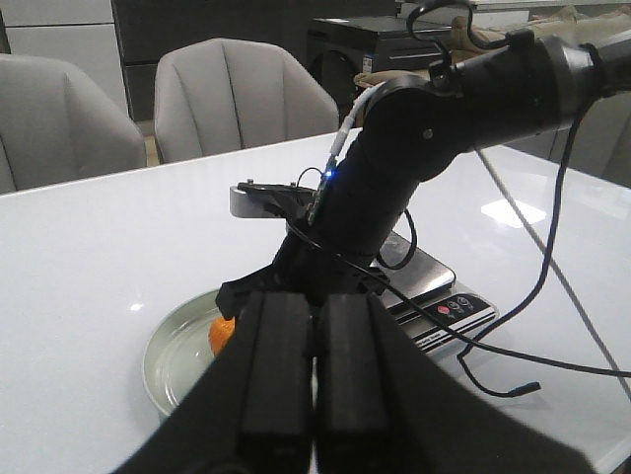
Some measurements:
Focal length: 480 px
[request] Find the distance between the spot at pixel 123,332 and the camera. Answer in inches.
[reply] 19.6 inches
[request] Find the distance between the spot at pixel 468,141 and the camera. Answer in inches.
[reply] 11.7 inches
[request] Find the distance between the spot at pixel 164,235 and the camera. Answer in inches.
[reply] 26.7 inches
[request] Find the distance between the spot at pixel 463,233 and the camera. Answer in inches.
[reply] 27.3 inches
